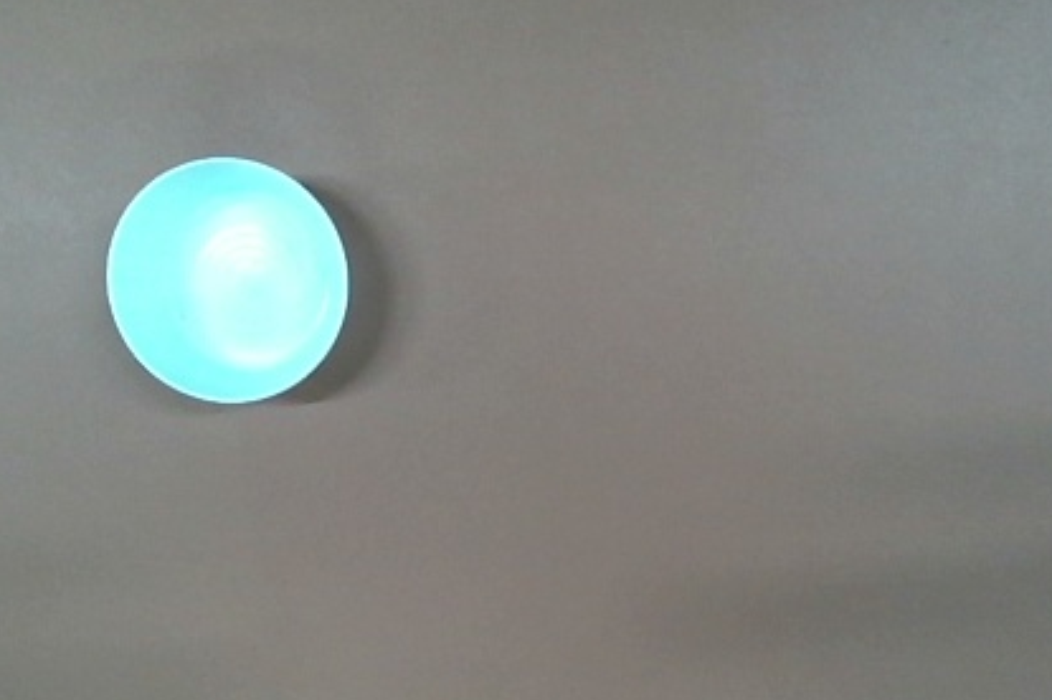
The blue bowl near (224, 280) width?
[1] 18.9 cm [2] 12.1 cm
2
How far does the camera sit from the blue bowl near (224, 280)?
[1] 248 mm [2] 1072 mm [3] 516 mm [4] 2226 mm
3
